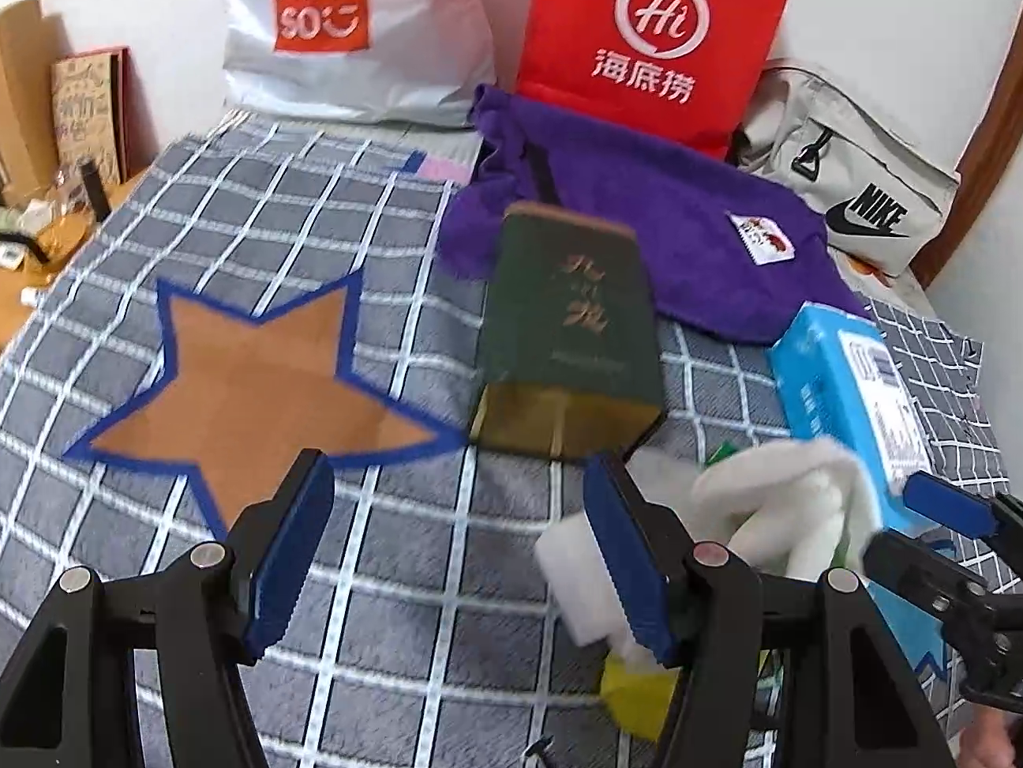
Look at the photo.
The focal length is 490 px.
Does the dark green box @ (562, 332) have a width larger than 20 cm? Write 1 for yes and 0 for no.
0
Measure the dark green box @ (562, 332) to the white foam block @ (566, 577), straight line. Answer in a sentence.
The Euclidean distance from the dark green box @ (562, 332) to the white foam block @ (566, 577) measures 9.8 cm.
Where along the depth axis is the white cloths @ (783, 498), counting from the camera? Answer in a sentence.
From the viewpoint of this photo, the white cloths @ (783, 498) are 13.8 cm away.
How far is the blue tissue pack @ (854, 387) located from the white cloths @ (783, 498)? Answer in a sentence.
Between the blue tissue pack @ (854, 387) and the white cloths @ (783, 498), the distance is 14.0 cm.
